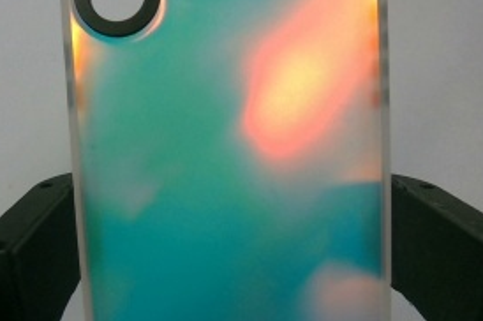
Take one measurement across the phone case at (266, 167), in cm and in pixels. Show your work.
True span ≈ 6.5 cm
Edge pixels: (74, 167), (388, 167)
Span in the image = 388 − 74 = 314 px
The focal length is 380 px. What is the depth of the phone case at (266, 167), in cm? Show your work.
Distance from the camera = focal length × true span / span in the image = 380 × 6.5 / 314 = 7.9 cm
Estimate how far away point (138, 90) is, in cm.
7.7
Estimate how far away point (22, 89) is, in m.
0.249
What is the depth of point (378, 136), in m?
0.079
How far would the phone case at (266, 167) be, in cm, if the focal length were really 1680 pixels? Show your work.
Distance from the camera = focal length × true span / span in the image = 1680 × 6.5 / 314 = 34.8 cm
